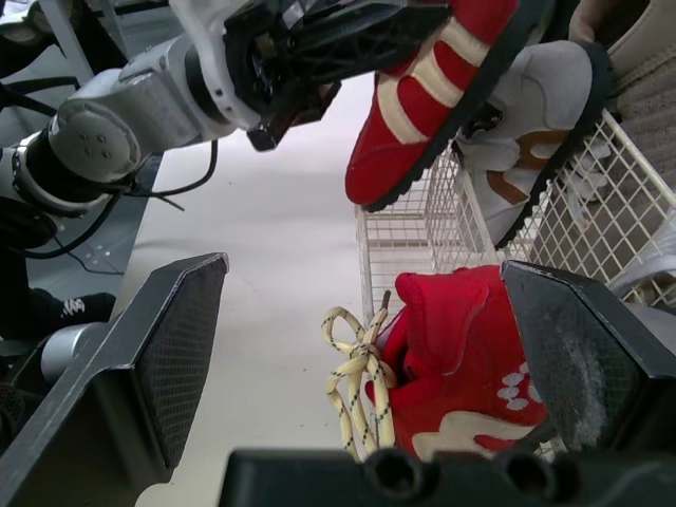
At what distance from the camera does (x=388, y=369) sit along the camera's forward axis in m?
0.165

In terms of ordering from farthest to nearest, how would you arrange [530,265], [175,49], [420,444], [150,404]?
[175,49] > [420,444] > [530,265] > [150,404]

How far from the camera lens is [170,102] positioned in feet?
0.767

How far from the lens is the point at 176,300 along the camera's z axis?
0.070 meters

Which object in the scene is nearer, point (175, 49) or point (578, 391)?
point (578, 391)

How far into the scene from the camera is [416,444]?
16.0 cm

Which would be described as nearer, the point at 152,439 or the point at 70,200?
the point at 152,439

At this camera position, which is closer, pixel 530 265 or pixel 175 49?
pixel 530 265

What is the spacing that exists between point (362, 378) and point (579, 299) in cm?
12.1

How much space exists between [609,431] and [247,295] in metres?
0.309

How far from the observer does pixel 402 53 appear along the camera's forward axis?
18.4 centimetres

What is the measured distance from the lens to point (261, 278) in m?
0.360

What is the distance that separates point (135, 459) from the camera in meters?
0.064

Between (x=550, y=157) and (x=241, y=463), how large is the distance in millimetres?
268

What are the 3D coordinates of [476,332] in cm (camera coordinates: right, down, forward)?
(4.4, 2.5, 13.1)

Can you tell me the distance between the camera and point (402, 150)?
220 mm

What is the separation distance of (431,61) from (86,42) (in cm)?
114.9

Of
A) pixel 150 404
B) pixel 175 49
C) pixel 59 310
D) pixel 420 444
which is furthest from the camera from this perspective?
pixel 59 310

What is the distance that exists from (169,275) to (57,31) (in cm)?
114.5

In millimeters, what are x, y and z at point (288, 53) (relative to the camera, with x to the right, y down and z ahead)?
(-24, -96, 196)

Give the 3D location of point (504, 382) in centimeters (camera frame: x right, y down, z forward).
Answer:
(5.3, 4.1, 13.1)

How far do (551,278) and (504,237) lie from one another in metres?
0.235

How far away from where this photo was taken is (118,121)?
245 millimetres
